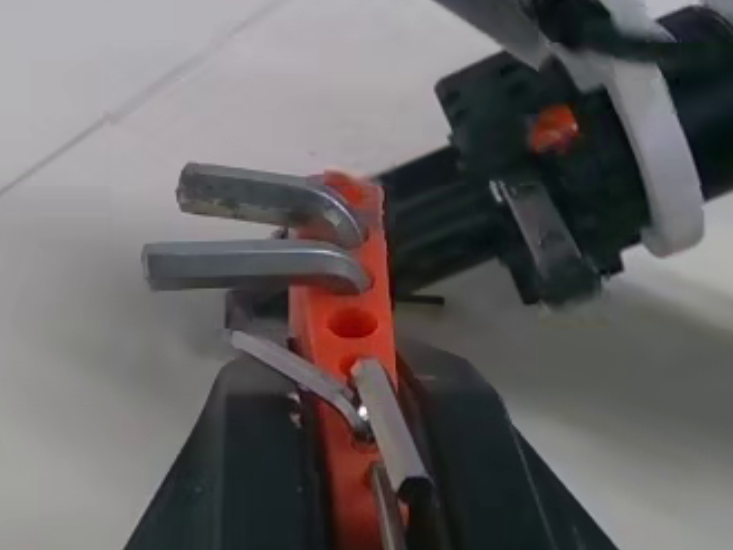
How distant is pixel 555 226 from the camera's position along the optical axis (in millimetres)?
213

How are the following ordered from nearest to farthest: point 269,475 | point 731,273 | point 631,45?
point 269,475 → point 631,45 → point 731,273

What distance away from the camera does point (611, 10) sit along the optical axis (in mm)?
196

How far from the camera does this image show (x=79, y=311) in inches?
9.23

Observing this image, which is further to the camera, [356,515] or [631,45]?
[631,45]

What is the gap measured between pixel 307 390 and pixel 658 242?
0.514 ft

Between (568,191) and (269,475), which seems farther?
(568,191)

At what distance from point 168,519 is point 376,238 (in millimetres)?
39

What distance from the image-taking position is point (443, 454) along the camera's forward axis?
0.071m

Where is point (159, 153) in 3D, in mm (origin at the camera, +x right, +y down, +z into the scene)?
(-73, -43, 307)

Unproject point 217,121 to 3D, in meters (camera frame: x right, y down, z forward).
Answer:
(-0.056, -0.058, 0.331)

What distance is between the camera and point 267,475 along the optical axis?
68mm

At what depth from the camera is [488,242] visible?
225 mm

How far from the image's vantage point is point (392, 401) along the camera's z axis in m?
0.075

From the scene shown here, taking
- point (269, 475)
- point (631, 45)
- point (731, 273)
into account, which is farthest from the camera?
point (731, 273)

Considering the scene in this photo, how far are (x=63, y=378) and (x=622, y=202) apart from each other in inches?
5.51

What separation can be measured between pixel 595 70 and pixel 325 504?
155mm

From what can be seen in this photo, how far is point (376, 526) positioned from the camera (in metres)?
0.070

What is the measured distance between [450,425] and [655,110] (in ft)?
0.479

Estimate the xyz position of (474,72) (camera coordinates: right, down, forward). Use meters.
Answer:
(0.026, -0.051, 0.229)

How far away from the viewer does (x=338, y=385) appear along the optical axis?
0.078 m

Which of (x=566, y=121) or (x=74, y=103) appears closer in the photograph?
(x=566, y=121)
